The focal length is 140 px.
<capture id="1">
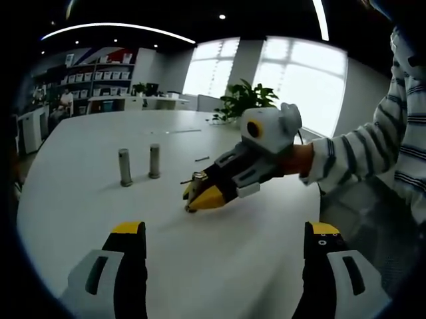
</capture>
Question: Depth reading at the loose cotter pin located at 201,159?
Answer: Around 38 cm.

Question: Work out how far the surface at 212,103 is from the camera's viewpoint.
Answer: Around 178 cm.

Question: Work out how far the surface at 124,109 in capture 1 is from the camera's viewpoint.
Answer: Around 209 cm.

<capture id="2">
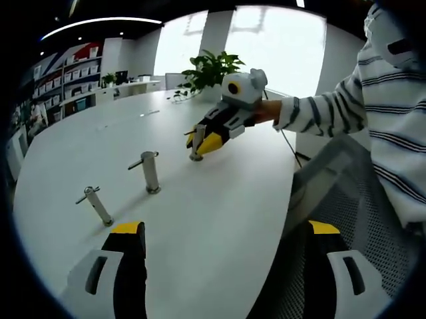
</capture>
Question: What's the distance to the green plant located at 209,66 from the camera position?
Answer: Around 74 cm.

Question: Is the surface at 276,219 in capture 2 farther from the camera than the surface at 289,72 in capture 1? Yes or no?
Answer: No.

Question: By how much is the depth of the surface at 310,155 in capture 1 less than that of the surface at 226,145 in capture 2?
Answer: 16 cm.

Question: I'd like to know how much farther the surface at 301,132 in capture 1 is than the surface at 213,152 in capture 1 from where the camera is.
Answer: Around 170 cm.

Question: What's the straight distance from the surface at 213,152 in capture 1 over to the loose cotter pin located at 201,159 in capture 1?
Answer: Around 8 cm.

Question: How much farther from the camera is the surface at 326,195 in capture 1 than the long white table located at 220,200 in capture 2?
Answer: 11 cm.

